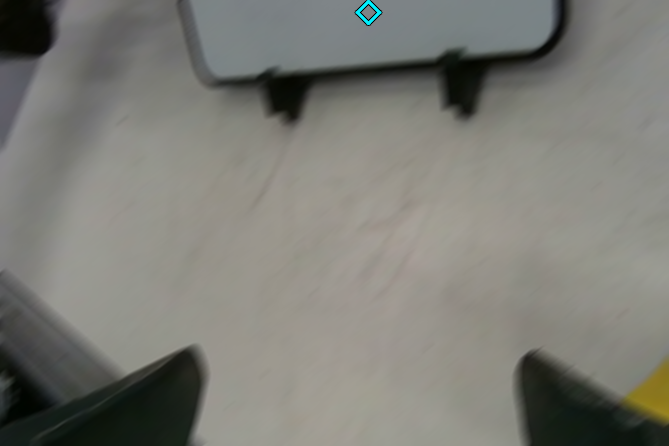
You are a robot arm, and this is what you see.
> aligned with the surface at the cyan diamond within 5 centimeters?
Yep.
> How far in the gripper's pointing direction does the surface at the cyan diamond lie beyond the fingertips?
~26.8 centimeters.
